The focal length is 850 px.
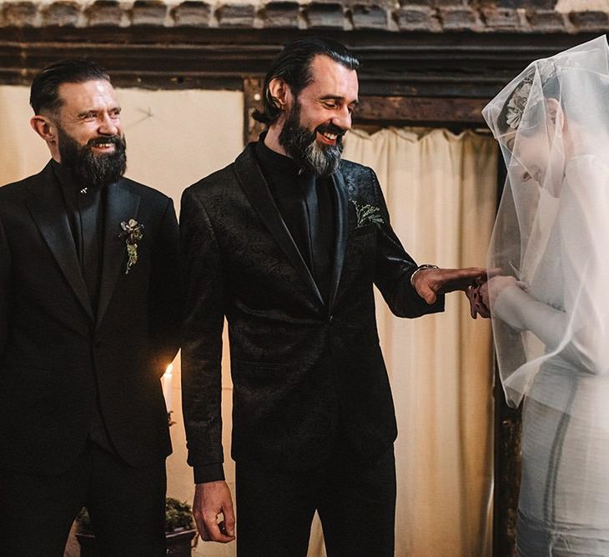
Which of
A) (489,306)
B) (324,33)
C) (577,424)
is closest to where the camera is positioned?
(577,424)

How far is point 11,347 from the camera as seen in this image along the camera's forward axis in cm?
241

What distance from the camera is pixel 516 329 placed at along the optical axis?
7.28 feet

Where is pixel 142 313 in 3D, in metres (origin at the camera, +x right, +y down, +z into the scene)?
(-0.48, 0.10, 2.49)

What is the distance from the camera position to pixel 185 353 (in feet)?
7.63

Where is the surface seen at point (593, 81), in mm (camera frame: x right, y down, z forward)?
(705, -482, 2070)

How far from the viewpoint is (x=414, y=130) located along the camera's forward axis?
413cm

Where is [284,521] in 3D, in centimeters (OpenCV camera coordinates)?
(-5, 64, 224)

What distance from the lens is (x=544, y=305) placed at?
205cm

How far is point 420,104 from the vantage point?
4.02m

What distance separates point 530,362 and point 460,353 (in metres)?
2.11

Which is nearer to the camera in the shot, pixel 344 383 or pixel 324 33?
pixel 344 383

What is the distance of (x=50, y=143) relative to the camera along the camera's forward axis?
265cm

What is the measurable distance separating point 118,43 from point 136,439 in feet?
7.45

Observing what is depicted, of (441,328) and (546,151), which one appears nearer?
(546,151)

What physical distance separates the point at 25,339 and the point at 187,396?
50 centimetres

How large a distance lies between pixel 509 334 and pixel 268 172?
2.65ft

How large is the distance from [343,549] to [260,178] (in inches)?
40.8

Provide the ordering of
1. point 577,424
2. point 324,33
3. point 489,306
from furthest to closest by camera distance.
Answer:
point 324,33, point 489,306, point 577,424

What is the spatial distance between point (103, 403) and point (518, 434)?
2.35 m

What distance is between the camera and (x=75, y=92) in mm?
2604

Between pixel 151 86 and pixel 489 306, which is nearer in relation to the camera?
pixel 489 306

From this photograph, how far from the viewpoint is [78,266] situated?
2.41 metres
